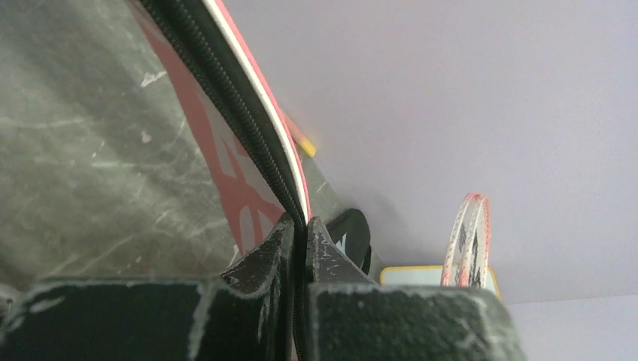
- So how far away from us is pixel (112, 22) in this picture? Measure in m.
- 0.368 m.
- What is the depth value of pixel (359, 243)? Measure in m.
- 0.711 m.
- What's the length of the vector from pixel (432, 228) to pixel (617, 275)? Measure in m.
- 0.400 m.
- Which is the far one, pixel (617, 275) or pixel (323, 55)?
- Pixel (617, 275).
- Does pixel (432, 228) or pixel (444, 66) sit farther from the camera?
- Pixel (432, 228).
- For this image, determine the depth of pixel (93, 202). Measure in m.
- 0.301 m.
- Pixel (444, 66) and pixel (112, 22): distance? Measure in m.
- 0.458 m.
